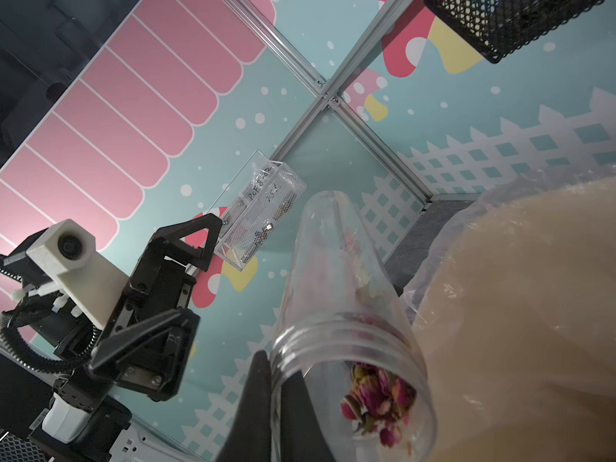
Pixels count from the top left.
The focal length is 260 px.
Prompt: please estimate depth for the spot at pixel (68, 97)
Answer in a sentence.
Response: From where the picture was taken, the spot at pixel (68, 97) is about 58.3 cm away.

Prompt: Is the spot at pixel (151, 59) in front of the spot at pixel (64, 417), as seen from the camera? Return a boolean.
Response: False

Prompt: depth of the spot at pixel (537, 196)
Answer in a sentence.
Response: Looking through the camera, the spot at pixel (537, 196) is about 19.3 cm away.

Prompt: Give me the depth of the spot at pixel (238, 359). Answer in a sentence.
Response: The camera sees the spot at pixel (238, 359) at a depth of 76.3 cm.

